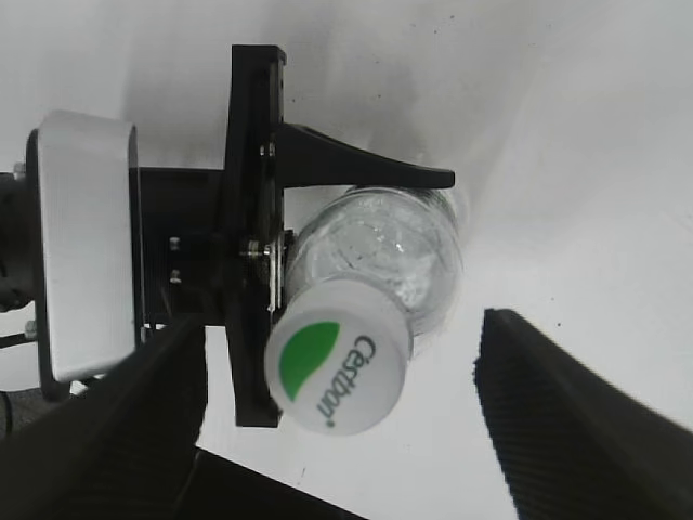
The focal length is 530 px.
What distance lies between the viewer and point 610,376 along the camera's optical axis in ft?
0.914

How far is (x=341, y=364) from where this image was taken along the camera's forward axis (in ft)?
0.364

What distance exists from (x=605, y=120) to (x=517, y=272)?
3.30 inches

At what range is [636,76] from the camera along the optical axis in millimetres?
241

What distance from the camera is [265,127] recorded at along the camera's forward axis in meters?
0.213

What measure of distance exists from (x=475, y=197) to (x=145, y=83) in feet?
0.634

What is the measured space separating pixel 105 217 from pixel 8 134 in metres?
0.246

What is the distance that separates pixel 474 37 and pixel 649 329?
16.8 cm

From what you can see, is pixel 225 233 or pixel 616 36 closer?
pixel 225 233

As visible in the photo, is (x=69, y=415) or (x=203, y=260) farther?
(x=203, y=260)

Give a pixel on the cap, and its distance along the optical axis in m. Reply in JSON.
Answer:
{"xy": [338, 368], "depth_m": 0.111}

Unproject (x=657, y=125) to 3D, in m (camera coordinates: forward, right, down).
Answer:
(0.244, 0.140, -0.052)

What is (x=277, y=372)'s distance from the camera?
0.114m

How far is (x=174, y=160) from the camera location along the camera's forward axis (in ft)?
1.011

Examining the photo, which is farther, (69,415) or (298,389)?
(298,389)

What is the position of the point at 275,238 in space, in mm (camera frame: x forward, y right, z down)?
(224, -31, 0)

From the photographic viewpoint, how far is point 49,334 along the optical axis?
0.144 m

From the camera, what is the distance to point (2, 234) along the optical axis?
0.208 meters
